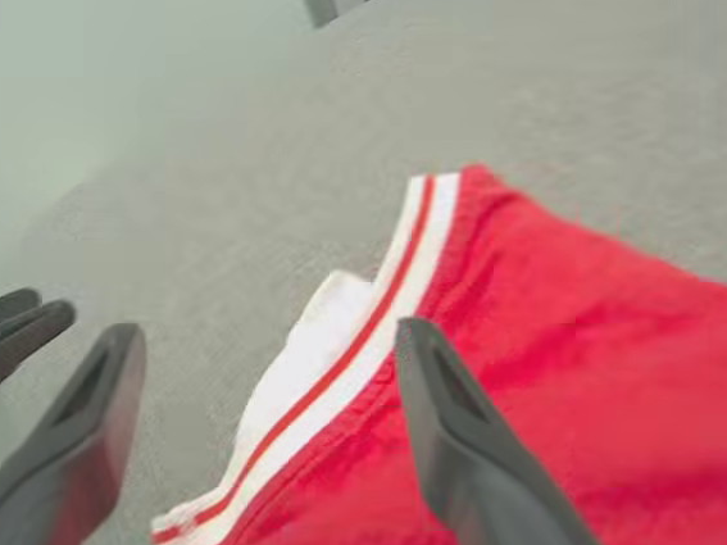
### Find the real distance, not the image one, between the surface at (92, 312) and the surface at (685, 177). Give it in centimetres. No need to be exact. Say it as you would aloud.
twenty-seven centimetres

### Tell me how far into the scene the surface at (92, 312) sits, measured from the camera. Give it in centimetres. No need to be exact. Say it as you would aloud.
thirty-two centimetres

### Camera distance of the surface at (92, 414) in centimetres? No need to be exact. Say it as you would aloud.
eight centimetres

### Give me the depth of the surface at (655, 182). Give it in centimetres. No need to be exact. Say it as you would aloud.
twenty-seven centimetres

### Camera distance of the surface at (195, 234) in centimetres? No need to be exact. Say it as you would aloud.
thirty-four centimetres

